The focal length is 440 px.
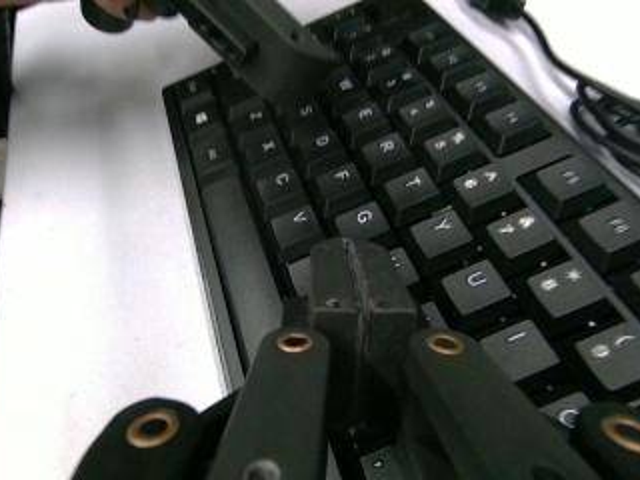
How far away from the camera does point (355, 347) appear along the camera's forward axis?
0.242ft

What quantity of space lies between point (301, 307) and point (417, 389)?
3.1cm

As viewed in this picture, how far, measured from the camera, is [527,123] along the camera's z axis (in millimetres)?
144

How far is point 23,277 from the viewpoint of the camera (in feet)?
0.58

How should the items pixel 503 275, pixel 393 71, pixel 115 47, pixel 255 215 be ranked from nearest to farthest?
1. pixel 503 275
2. pixel 255 215
3. pixel 393 71
4. pixel 115 47

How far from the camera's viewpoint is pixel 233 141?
0.18m

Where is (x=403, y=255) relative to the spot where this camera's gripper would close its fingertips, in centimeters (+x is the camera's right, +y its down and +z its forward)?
(2.0, -0.2, 1.6)

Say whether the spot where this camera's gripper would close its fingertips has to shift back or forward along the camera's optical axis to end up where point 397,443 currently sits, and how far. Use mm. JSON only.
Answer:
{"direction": "back", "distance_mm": 24}

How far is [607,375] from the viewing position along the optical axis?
101 mm

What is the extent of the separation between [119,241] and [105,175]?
43 mm

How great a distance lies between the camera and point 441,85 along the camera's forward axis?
166mm

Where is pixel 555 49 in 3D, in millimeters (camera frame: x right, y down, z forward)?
(103, -84, 194)

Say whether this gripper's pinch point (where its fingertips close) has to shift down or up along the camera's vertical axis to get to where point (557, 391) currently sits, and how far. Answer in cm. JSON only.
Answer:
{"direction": "down", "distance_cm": 2.9}

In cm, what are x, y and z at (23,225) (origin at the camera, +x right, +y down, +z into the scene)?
(-13.7, -0.7, 19.4)

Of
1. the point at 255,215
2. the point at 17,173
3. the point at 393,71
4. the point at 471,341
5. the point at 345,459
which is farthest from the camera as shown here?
the point at 17,173

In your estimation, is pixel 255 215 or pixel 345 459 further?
pixel 255 215

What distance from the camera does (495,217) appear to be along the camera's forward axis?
133 millimetres

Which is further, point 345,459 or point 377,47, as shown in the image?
point 377,47

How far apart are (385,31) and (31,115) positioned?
20.2cm

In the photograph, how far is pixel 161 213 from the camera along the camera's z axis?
0.594ft

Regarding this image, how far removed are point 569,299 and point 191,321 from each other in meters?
0.12

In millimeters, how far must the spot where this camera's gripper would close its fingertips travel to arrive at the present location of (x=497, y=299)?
43

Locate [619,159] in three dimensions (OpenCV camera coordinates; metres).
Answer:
(0.100, -0.027, 0.149)

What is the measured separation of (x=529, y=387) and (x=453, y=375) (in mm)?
56

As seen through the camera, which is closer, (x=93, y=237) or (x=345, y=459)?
(x=345, y=459)

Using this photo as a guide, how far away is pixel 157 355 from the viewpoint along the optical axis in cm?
14.6

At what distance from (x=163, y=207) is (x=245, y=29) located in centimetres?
9.4
